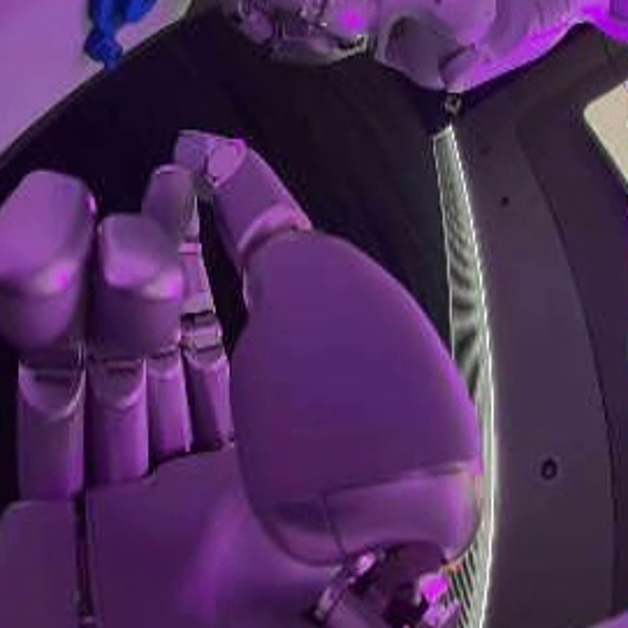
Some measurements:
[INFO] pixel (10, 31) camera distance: 0.07 metres
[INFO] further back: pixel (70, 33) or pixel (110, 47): pixel (110, 47)
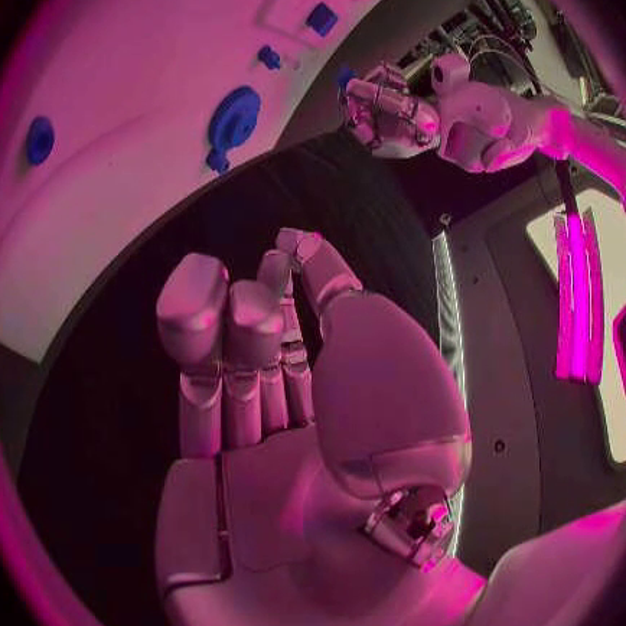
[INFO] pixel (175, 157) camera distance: 0.12 metres
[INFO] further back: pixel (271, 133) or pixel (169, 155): pixel (271, 133)
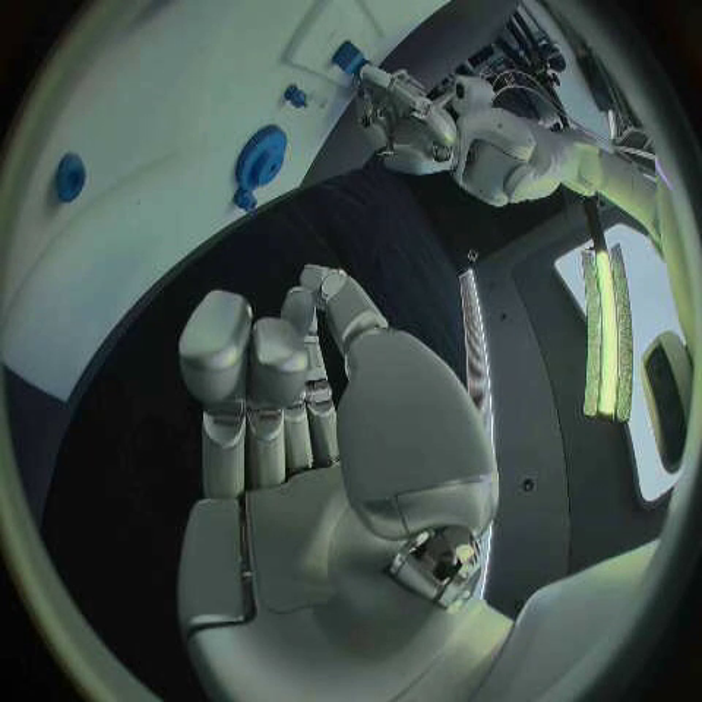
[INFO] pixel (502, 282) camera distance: 2.06 metres
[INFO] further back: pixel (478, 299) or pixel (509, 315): pixel (478, 299)
